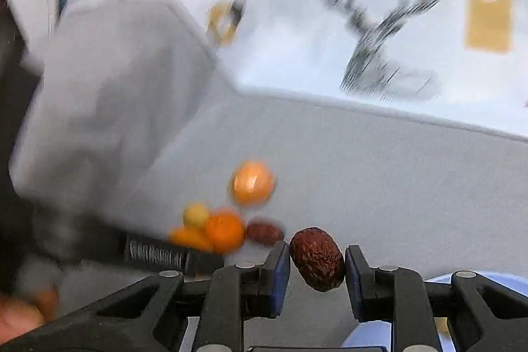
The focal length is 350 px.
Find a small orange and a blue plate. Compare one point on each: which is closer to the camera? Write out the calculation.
Small orange: pixel (226, 231), depth ≈ 28.2 cm
Blue plate: pixel (374, 332), depth ≈ 21.6 cm
Comparison: 21.6 < 28.2
Closer to the camera: blue plate
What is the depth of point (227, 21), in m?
0.433
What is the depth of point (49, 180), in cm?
25.7
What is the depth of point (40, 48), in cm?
27.2
